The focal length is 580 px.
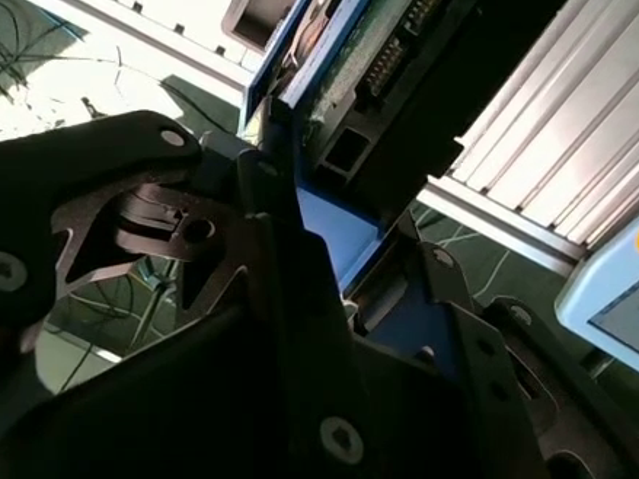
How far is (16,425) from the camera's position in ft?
0.202

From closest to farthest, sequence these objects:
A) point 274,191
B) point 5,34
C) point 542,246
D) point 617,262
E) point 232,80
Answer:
point 274,191 → point 232,80 → point 617,262 → point 542,246 → point 5,34

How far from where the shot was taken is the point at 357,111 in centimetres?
12.7

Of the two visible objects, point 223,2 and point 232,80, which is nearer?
point 223,2

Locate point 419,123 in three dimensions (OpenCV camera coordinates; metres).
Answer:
(0.022, -0.026, 0.127)

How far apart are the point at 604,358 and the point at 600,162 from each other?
1341 millimetres

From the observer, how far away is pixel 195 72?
506mm

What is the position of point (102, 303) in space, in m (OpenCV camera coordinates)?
(-0.676, 0.200, 1.763)

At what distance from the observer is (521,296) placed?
1.723m

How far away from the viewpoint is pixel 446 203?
22.53 inches

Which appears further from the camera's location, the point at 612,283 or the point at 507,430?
the point at 612,283

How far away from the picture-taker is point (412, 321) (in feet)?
0.389

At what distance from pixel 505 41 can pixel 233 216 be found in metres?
0.066

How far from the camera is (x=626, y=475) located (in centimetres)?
10.2

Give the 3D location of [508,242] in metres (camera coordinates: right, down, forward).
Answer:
(0.188, 0.002, 0.593)

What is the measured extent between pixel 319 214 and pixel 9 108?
1.581 meters

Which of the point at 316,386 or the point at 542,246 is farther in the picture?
the point at 542,246

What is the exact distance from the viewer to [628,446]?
10.5 centimetres

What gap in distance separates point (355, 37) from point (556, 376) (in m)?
0.090

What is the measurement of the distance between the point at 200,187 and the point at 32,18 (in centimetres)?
147.7

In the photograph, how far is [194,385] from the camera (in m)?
0.074

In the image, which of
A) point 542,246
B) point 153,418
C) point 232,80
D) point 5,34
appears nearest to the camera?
point 153,418

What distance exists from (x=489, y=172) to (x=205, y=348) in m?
0.510
